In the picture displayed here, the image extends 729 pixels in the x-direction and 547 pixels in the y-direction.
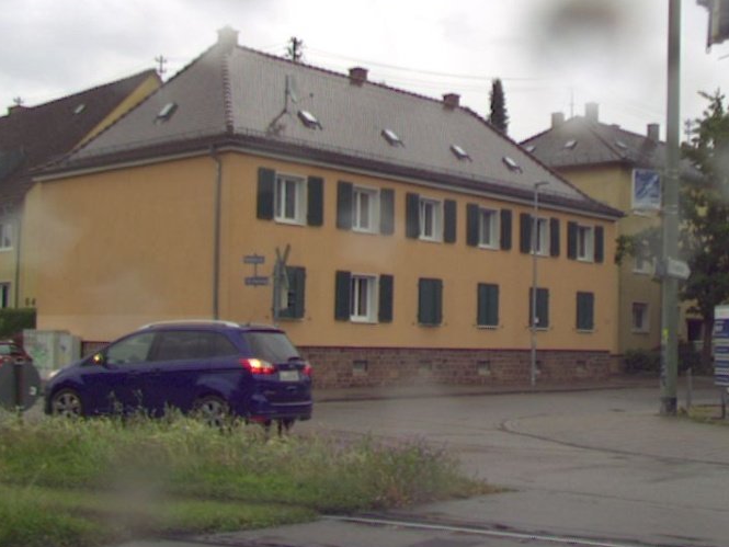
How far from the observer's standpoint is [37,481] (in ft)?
34.0

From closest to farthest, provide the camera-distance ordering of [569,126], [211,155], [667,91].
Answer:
[667,91]
[211,155]
[569,126]

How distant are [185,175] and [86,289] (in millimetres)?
6046

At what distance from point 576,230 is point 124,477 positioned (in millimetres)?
34294

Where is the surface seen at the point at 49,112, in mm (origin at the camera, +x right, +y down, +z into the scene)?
(-16039, -7997, 56902)

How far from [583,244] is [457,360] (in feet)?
30.2

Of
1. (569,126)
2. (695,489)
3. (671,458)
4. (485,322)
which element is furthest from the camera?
(569,126)

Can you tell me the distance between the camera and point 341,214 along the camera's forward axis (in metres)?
33.3

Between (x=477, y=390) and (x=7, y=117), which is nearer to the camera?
(x=477, y=390)

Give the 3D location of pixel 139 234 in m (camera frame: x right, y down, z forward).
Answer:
(-6.73, -1.14, 33.24)

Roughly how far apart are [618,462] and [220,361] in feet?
18.7

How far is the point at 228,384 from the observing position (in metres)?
15.6

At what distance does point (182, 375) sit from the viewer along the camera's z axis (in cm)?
1596

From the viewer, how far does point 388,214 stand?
34.7 metres

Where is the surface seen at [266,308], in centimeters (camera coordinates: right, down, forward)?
(-275, 96, 3108)

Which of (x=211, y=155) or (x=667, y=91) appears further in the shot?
(x=211, y=155)

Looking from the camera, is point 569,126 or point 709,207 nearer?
point 709,207

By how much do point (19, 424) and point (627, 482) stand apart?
21.5ft

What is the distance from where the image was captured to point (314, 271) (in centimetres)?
3247

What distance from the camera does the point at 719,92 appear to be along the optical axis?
48166 mm

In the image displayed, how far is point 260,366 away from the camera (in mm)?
15367

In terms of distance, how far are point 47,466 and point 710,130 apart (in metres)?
40.6

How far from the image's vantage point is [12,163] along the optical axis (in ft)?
166
